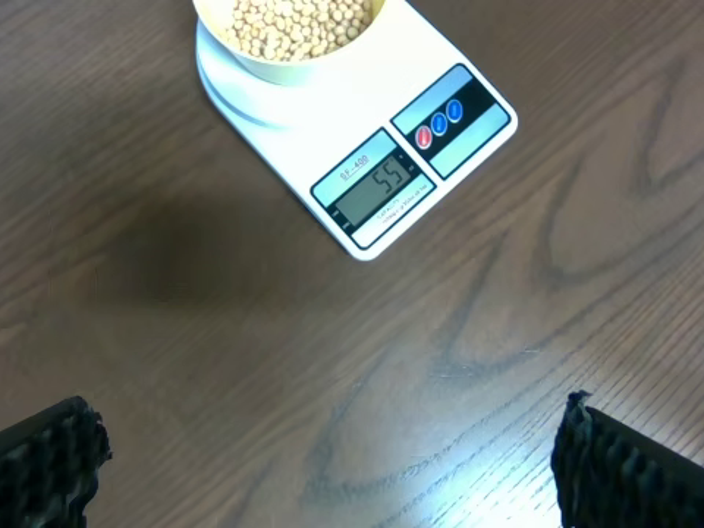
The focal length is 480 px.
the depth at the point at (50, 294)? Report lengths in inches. 12.6in
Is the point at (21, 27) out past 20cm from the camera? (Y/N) Y
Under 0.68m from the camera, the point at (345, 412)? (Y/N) Y
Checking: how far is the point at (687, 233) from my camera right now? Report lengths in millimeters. 337mm
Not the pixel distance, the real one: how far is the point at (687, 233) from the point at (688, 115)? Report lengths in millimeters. 90mm
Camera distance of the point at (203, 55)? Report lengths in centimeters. 30.9cm
